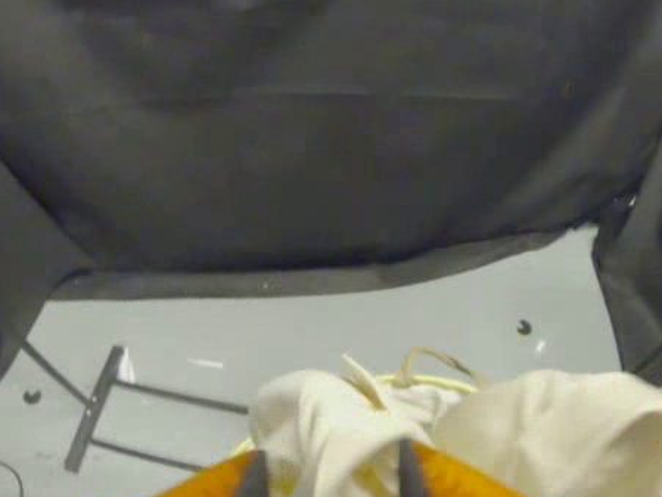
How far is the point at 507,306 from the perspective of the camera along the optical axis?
3.869ft

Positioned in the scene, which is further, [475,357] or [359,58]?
[475,357]

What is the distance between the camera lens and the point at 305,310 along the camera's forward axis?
1.13 metres

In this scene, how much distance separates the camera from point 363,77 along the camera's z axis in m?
0.73

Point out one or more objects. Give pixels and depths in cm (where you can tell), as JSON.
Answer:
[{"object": "cream clothes", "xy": [344, 482]}, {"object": "black rack bar", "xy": [93, 409], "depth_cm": 94.3}]

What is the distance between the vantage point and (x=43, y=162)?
784 millimetres

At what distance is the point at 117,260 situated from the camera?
3.393ft

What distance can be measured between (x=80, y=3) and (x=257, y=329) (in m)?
0.87

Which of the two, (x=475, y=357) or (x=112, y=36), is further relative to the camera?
(x=475, y=357)

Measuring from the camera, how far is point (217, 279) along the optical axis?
44.63 inches

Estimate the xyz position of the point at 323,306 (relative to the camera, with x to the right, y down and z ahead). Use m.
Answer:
(-0.018, 0.160, 1.143)

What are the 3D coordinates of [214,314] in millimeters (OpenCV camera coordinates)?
(-281, 184, 1107)

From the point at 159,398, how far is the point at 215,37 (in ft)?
2.84

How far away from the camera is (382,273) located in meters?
1.19

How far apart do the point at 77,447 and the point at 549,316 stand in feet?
4.08

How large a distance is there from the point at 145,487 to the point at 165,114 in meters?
0.89

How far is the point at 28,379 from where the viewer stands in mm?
967
